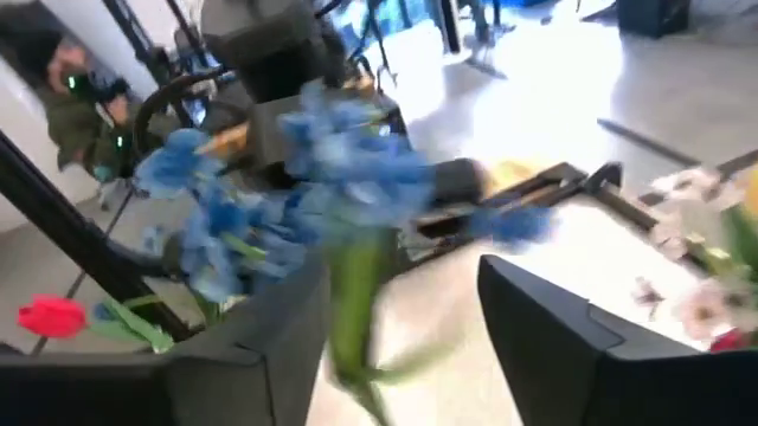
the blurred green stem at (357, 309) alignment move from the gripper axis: 2.0 centimeters to the left, then 5.8 centimeters down
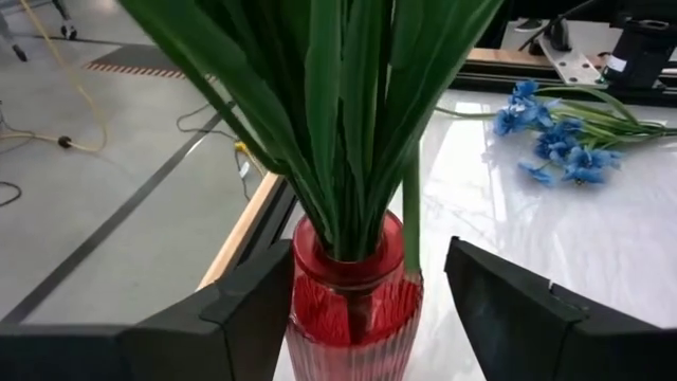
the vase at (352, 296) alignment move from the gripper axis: 0.7 centimeters to the left, then 0.5 centimeters down
